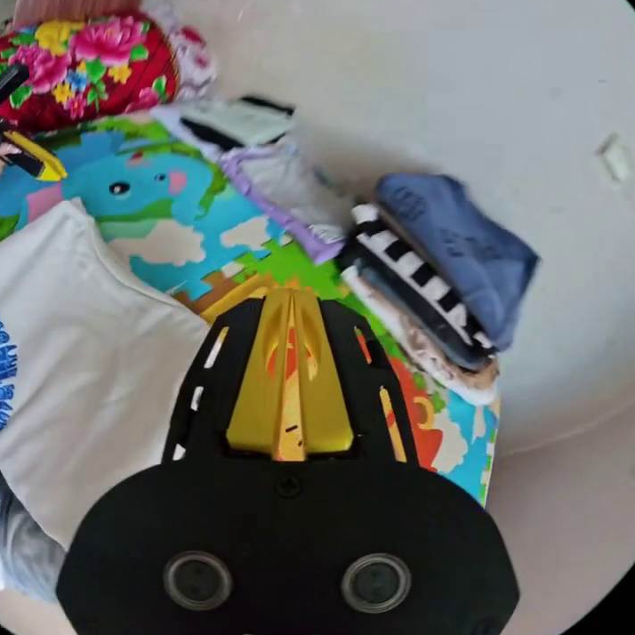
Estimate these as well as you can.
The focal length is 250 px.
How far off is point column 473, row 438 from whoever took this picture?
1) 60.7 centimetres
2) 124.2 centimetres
1
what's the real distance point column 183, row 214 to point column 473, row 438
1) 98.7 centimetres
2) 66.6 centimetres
1
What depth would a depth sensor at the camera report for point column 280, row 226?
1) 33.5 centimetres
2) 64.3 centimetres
2
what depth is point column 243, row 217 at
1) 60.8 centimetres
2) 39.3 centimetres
1
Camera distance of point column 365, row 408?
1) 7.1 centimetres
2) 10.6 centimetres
1
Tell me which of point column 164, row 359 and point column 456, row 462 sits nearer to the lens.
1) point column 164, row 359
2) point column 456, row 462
1
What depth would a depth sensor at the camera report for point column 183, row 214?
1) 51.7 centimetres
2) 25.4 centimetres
1
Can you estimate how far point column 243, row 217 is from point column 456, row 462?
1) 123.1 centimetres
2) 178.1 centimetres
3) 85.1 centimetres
3
